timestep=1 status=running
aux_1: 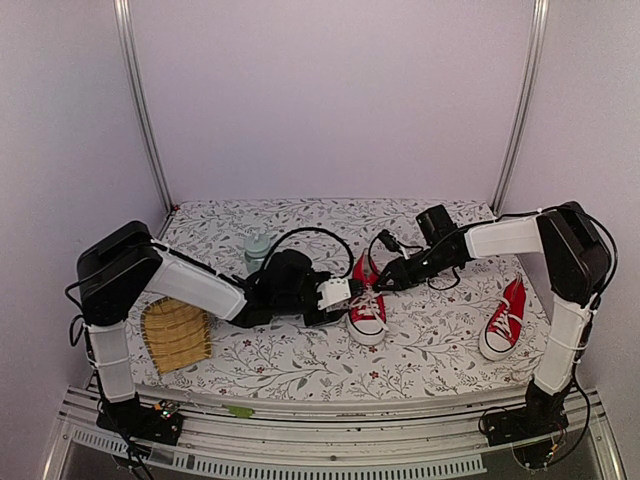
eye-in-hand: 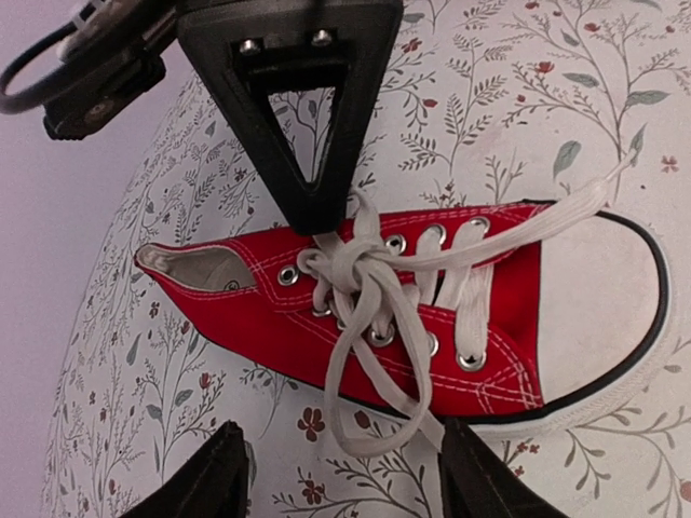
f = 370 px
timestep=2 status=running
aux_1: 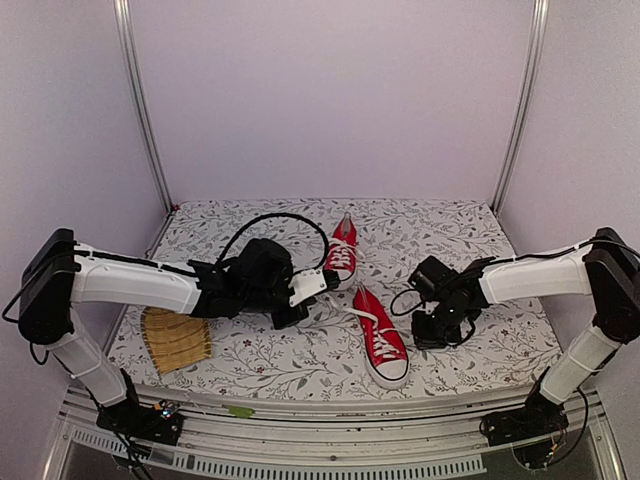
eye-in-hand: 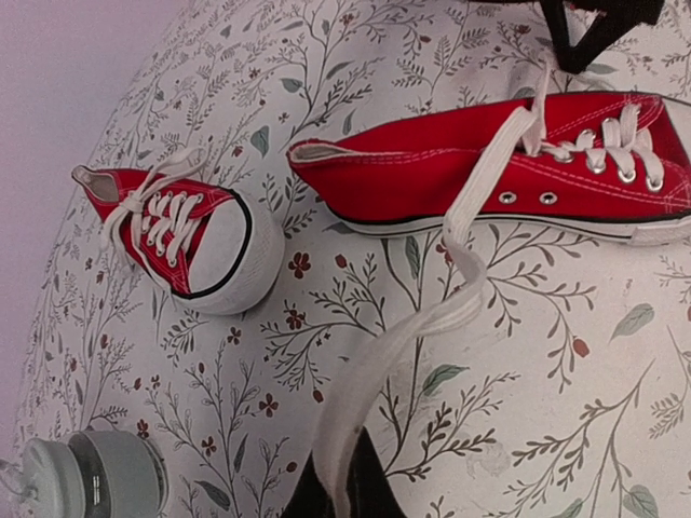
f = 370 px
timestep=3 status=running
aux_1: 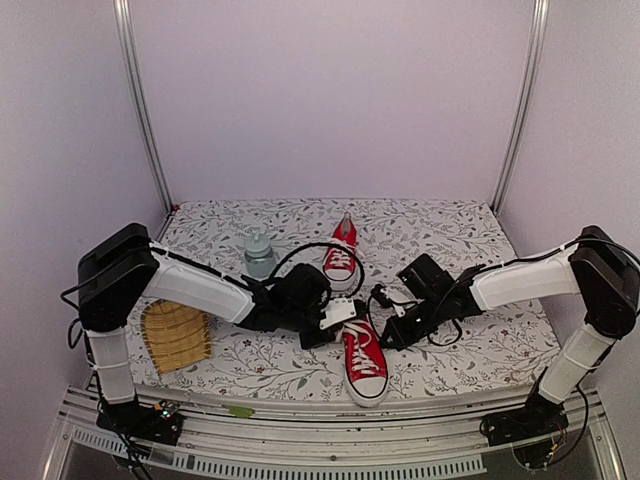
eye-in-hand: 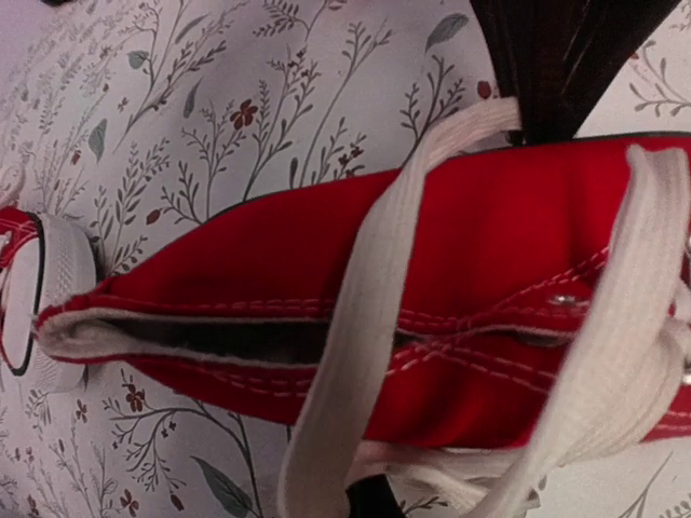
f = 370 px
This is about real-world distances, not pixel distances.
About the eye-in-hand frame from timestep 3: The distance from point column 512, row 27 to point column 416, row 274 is 59 millimeters.
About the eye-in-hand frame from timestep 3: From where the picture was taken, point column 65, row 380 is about 119 millimeters away.
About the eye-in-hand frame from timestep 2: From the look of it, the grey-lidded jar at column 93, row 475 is 178 millimeters from the camera.
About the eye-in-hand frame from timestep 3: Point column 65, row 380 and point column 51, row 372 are 8 millimeters apart.
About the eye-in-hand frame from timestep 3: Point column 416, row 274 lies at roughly 77 millimeters from the camera.
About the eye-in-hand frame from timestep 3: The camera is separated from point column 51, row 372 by 113 millimeters.
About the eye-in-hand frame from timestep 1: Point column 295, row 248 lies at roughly 156 millimeters from the camera.
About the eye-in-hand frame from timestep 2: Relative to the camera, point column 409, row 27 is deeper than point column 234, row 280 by 67 millimeters.
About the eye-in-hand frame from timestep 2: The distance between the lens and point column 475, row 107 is 177 millimeters.
